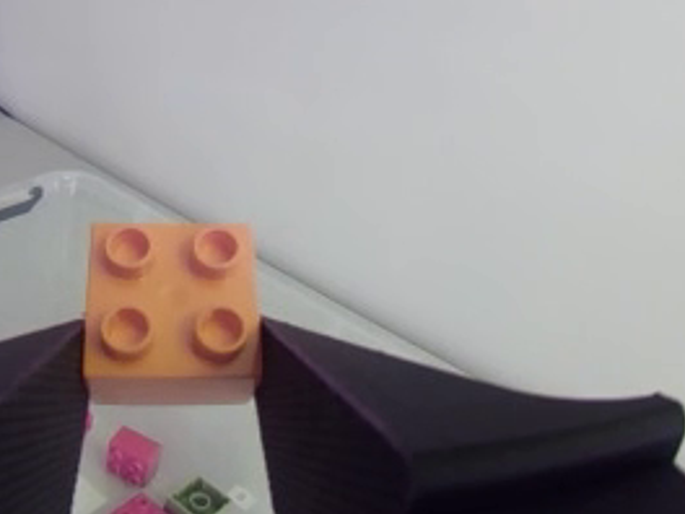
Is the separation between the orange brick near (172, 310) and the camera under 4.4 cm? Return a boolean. false
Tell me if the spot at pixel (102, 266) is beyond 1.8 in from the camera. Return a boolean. true
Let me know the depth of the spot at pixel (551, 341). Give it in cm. 55.6 cm
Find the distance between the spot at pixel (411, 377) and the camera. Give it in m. 0.072 m
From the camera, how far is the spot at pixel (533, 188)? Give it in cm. 51.5 cm
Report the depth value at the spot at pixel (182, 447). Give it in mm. 393 mm
